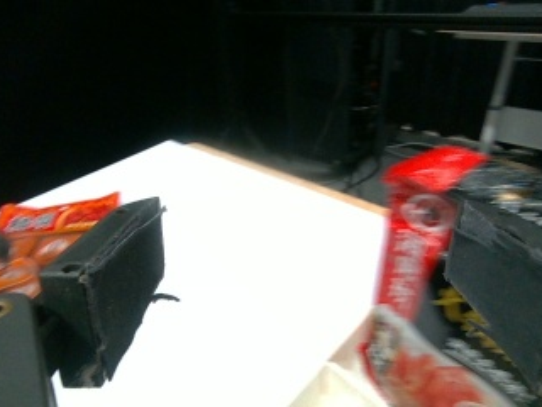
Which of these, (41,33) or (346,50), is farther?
(346,50)

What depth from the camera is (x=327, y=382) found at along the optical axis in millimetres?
281

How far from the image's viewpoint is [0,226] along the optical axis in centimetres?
53.0

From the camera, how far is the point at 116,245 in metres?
0.07

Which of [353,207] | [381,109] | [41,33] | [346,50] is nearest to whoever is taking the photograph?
[353,207]

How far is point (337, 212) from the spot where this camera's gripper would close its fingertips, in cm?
42.3

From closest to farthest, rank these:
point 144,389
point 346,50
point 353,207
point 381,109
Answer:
point 144,389 < point 353,207 < point 346,50 < point 381,109

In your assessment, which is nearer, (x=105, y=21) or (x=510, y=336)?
(x=510, y=336)

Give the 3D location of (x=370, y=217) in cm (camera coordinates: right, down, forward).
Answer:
(13.7, 2.0, 51.0)

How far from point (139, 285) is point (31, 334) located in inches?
1.18

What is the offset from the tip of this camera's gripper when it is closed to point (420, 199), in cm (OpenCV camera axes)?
(8.0, -0.9, 10.3)

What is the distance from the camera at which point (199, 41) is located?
1568mm

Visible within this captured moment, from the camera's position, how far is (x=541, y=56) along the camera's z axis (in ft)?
5.01

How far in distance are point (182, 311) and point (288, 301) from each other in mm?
114

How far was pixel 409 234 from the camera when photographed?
0.23 metres

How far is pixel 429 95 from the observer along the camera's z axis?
2.10 metres

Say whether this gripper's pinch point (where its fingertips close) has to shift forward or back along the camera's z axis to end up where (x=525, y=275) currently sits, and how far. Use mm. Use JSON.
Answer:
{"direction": "back", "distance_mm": 40}

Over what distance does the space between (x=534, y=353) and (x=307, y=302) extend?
0.33m

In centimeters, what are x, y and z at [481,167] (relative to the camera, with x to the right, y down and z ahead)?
(11.2, -1.9, 19.5)

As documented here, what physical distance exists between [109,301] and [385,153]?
2111 mm

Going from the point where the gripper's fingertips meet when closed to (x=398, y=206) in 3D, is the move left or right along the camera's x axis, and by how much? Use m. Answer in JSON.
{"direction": "right", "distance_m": 0.073}

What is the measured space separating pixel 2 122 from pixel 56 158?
0.19 m

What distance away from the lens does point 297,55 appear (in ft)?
4.95

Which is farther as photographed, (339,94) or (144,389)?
(339,94)

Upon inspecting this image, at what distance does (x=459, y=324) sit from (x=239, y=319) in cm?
22.7

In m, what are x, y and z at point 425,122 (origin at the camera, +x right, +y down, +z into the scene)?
(0.926, -0.481, 2.196)

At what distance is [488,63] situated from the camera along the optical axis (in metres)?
1.85
